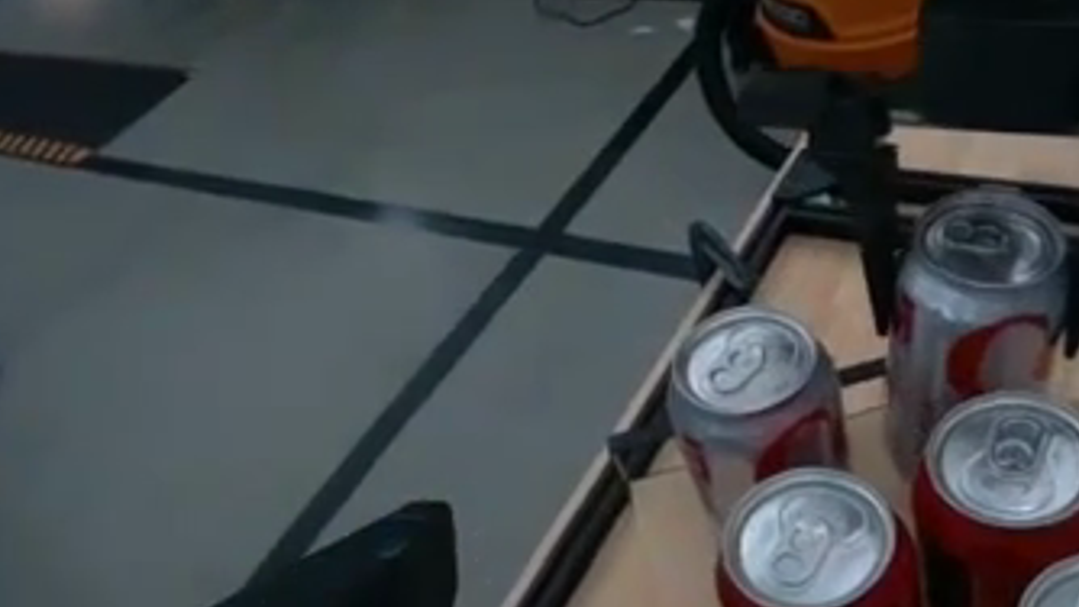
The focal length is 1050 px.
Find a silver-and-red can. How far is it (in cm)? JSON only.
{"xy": [818, 579], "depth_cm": 31.8}
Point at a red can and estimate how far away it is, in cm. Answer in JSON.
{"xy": [1012, 479], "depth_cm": 32.7}
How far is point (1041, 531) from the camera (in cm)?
31.4
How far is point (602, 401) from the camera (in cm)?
193.3
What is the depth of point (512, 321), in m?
2.140
